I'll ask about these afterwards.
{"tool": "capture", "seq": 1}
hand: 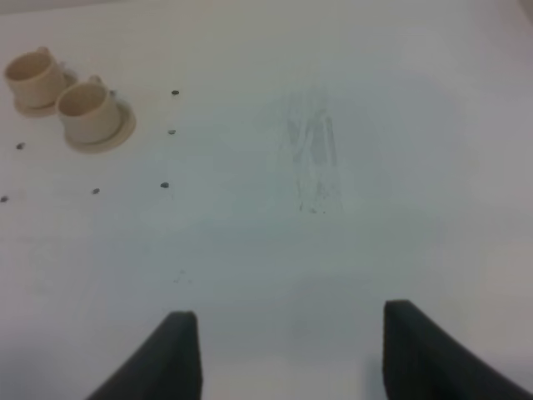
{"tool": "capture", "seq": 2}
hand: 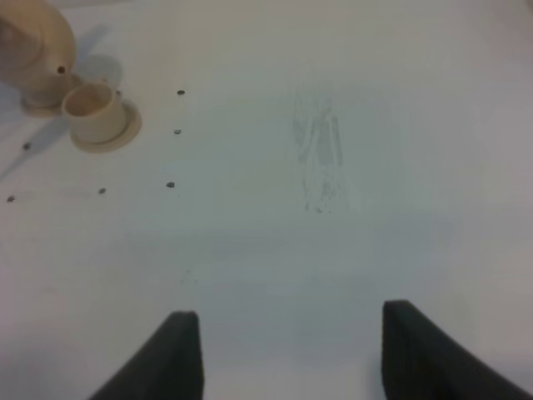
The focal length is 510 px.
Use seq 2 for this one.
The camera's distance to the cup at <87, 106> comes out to 53.8 centimetres.
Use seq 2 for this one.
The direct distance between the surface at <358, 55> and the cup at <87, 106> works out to 30.5 centimetres.
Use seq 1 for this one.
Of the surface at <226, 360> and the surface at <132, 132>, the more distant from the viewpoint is the surface at <132, 132>.
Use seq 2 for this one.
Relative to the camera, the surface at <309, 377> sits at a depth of 36.3 centimetres.
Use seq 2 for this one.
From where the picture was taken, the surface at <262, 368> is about 37.1 centimetres away.
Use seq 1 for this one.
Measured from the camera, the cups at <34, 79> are 54.6 centimetres away.
